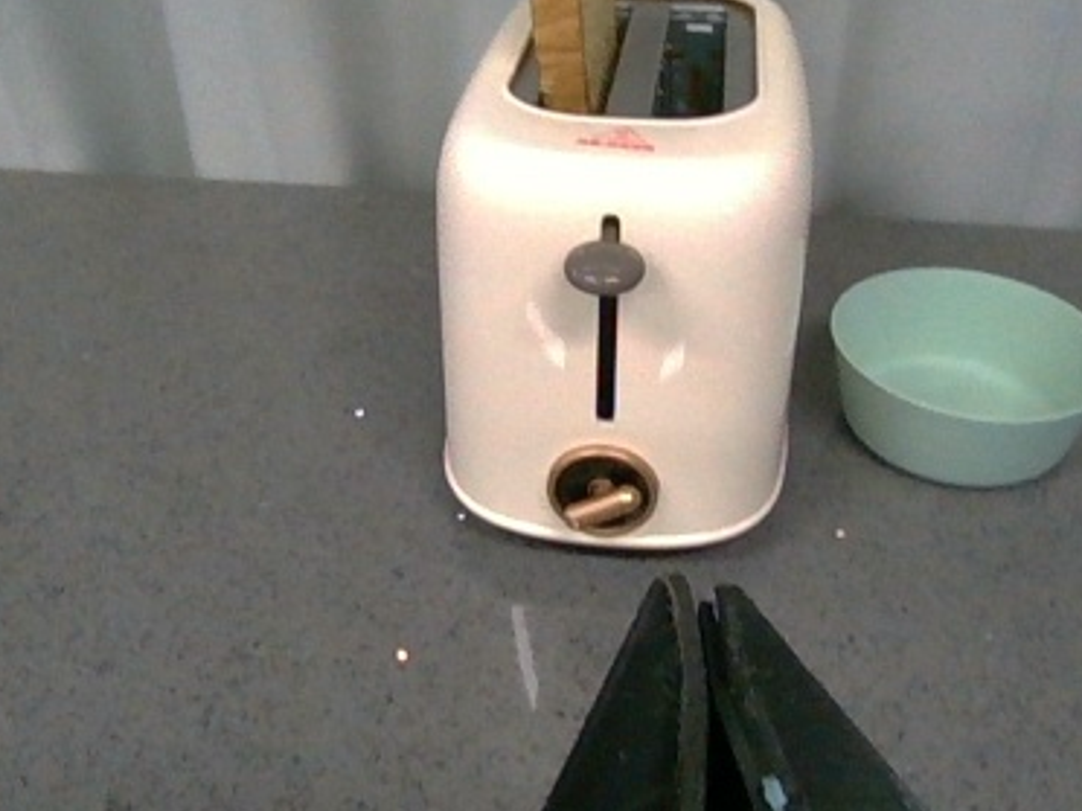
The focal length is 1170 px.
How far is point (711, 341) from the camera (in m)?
0.374
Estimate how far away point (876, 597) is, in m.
0.427
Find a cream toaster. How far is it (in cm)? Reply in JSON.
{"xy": [620, 248], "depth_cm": 34.5}
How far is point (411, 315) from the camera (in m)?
0.598
